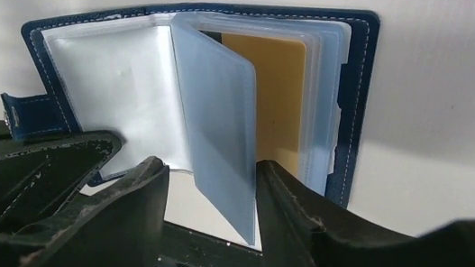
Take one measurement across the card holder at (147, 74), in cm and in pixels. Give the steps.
Actual size ~ 16.5 cm
Opposite edges: (5, 109), (359, 130)
Apparent size = sqrt((359 - 5)**2 + (130 - 109)**2) = 355 px
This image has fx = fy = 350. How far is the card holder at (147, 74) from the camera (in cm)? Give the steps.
Depth = focal length * actual size / apparent size = 350 * 16.5 / 355 = 16.3 cm
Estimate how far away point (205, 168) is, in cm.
17.4
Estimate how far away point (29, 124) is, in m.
0.17
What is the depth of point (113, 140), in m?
0.18
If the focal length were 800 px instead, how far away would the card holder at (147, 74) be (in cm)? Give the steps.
Depth = focal length * actual size / apparent size = 800 * 16.5 / 355 = 37.2 cm
